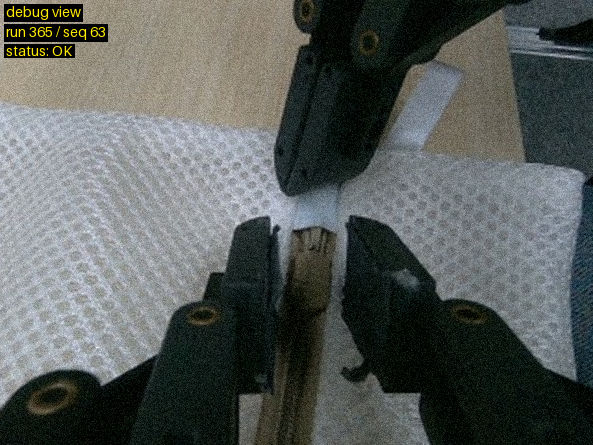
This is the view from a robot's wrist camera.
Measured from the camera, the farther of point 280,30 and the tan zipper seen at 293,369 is point 280,30.
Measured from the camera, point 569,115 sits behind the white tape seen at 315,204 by 76.5 cm.
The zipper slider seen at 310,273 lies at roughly 10.1 cm from the camera.
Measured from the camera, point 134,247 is 11.0 cm away.
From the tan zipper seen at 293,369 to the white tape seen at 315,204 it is 4.6 cm.
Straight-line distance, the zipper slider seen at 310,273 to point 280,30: 11.1 cm.
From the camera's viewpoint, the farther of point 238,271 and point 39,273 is point 39,273.
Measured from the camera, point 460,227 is 11.2 cm away.
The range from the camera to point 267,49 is 15.9 cm.
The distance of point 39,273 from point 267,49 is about 11.4 cm.
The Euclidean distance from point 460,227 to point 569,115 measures 96.7 cm.
